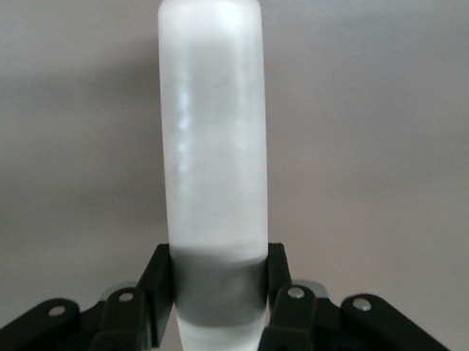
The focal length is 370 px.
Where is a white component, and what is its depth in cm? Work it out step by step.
Location: (211, 45)
Endpoints: (165, 172), (265, 168)
Apparent size = sqrt((265 - 165)^2 + (172 - 168)^2) = 100 px
Real size ≈ 3.8 cm
Depth = focal length * real size / apparent size = 370 * 3.8 / 100 = 14.1 cm
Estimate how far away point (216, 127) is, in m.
0.133
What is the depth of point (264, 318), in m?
0.148
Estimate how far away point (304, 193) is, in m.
0.310
